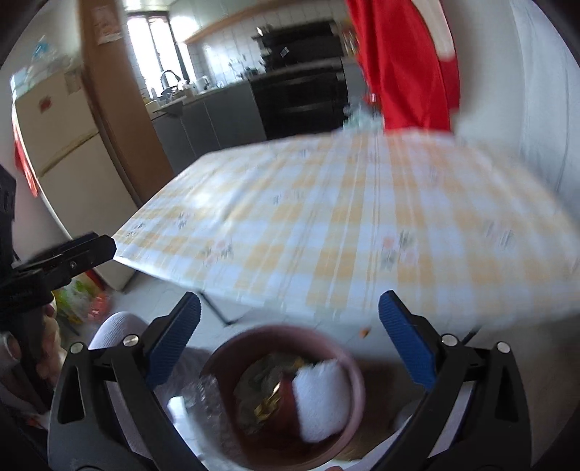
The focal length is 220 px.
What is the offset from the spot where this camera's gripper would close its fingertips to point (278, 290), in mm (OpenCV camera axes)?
(-16, 37, 146)

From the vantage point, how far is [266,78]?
1757mm

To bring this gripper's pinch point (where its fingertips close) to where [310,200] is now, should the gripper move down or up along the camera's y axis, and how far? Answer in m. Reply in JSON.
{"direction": "up", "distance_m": 0.095}

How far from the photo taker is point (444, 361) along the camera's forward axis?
0.178 feet

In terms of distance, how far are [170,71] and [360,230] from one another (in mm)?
2383

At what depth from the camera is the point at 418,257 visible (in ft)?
0.845

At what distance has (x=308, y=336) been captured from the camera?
0.338m

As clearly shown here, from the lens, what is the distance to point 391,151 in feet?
1.655

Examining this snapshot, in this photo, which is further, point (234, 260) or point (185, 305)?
point (234, 260)

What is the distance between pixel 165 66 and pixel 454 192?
3.017m

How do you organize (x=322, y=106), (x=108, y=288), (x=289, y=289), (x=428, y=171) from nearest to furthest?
(x=289, y=289), (x=428, y=171), (x=108, y=288), (x=322, y=106)

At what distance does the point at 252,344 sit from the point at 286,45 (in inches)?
103.70

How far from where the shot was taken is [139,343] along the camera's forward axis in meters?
0.062

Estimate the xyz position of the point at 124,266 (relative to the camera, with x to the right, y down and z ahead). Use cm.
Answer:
(-101.9, 21.3, 108.1)

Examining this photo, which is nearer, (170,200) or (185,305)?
(185,305)

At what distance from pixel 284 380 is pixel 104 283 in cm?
152.6

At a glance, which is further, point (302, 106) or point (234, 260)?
point (302, 106)

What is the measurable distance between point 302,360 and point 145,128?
1.489 m

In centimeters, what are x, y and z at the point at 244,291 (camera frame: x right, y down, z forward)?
(-6.1, 7.9, 28.6)

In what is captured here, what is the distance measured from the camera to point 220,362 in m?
0.326

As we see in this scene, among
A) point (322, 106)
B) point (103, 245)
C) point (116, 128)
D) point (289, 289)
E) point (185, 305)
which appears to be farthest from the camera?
point (322, 106)

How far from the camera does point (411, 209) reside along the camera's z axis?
0.327 meters

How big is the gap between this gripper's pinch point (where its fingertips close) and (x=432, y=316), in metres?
0.175

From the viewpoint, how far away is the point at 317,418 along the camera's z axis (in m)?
0.225

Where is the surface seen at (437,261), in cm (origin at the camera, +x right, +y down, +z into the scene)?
(19.0, 3.8, 24.3)

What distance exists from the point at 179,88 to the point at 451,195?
9.526 feet

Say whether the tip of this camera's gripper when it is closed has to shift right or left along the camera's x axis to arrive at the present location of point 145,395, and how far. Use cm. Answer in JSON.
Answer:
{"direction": "left", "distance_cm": 4.3}
